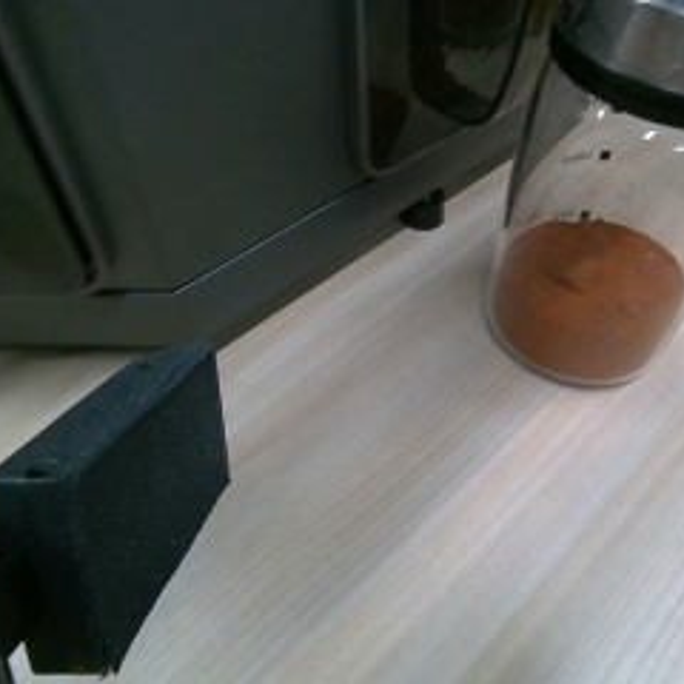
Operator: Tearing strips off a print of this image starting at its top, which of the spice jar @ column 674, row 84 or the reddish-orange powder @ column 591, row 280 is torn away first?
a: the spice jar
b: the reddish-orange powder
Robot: a
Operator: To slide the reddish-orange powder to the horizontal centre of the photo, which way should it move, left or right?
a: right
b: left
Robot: b
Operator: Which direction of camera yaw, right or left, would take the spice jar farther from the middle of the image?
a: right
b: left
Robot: b
